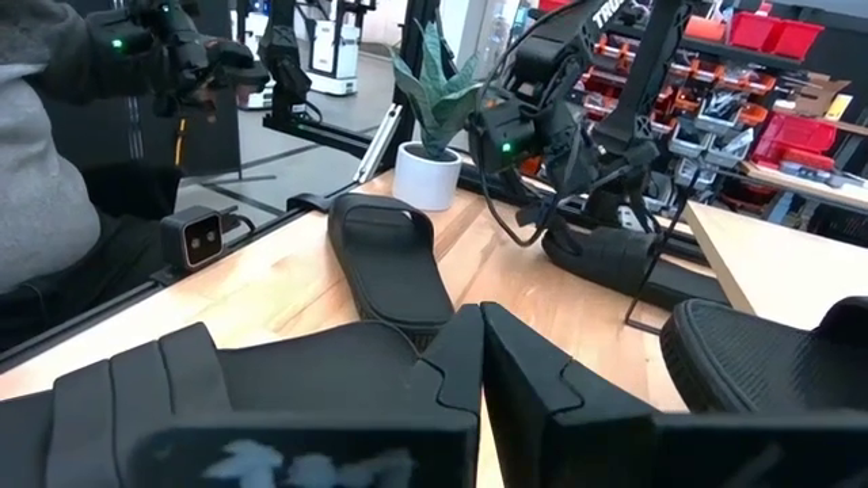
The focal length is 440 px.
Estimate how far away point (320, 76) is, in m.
3.605
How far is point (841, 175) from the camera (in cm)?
180.6
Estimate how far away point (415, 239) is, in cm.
48.3
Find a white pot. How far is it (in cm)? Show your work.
Location: (426, 178)
Edge pixels: (395, 170), (456, 184)
Size in the image = √((456 - 395)² + (184 - 170)²) = 63 px
Physical size ≈ 8.9 cm
Distance = focal length · physical size / size in the image = 440 · 8.9 / 63 = 62.2 cm
